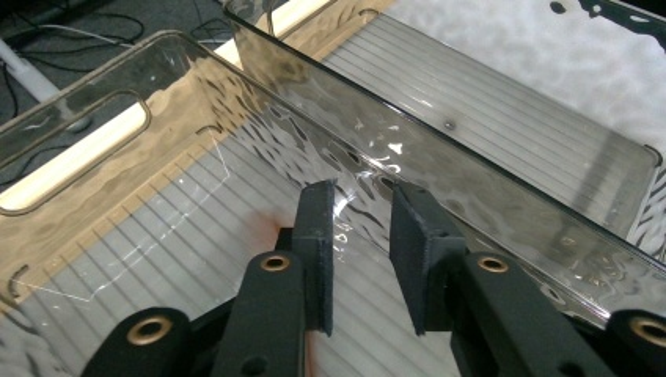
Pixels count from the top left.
Operator: Please give distance of the spot at (113,68) from the spot at (288,77). [cm] Number only.
Robot: 8.8
Operator: Please give distance of the spot at (511,68) from the spot at (226,280). [cm] Number only.
Robot: 25.4
Operator: Please give distance of the spot at (564,164) from the spot at (250,62). [cm] Number only.
Robot: 21.9
Operator: From this vantage point, how far off is the spot at (113,68)? [cm] Number only.
Robot: 16.9
Operator: Work out whether the spot at (646,104) or the spot at (226,280) is the more distant one.
Robot: spot at (646,104)
Operator: The spot at (564,164) is it farther from camera than the spot at (288,77)? Reply YES or NO.
Robot: YES.
